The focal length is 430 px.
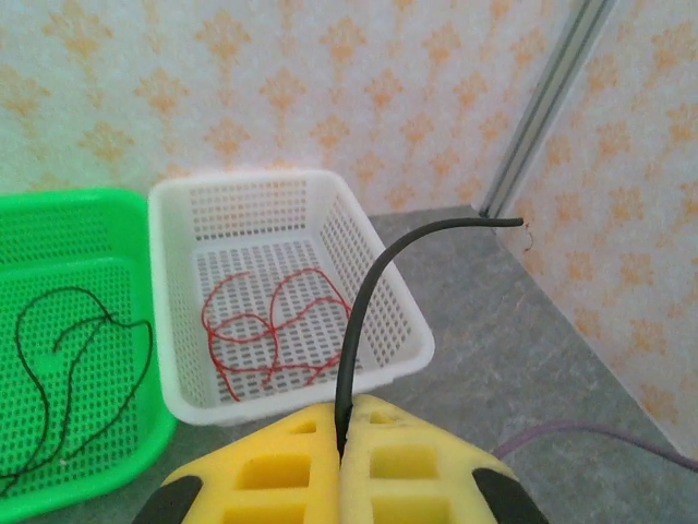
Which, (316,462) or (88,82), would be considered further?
(88,82)

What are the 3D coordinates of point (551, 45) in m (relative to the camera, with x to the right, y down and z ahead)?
(0.306, -0.320, 0.626)

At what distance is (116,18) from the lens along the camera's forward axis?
42.8 centimetres

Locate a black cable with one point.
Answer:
(349, 349)

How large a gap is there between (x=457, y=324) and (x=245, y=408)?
0.34 metres

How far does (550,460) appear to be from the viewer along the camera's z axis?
483 mm

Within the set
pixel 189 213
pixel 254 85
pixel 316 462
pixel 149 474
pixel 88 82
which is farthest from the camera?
pixel 189 213

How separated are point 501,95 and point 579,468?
526mm

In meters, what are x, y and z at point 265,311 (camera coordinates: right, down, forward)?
(-0.102, 0.063, 0.559)

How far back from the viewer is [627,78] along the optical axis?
56.6 centimetres

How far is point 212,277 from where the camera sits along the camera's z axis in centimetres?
58.6

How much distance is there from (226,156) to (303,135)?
0.11 m

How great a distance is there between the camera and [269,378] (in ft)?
1.62

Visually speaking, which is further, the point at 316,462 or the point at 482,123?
the point at 482,123

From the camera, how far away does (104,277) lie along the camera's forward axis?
1.841ft

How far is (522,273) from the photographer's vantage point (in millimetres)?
699

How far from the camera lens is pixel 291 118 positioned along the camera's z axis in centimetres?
57.3

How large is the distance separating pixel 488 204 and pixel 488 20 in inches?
13.44
